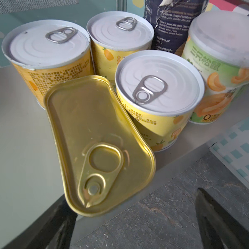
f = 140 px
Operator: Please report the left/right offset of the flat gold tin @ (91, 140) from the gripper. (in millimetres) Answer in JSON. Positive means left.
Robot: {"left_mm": 29}
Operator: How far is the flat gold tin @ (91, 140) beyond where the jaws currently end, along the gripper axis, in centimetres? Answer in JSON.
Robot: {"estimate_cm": 1.8}
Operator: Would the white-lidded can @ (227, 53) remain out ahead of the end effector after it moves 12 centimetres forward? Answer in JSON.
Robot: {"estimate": false}
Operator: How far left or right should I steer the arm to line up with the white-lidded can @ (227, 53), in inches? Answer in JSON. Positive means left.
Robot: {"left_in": -2.8}
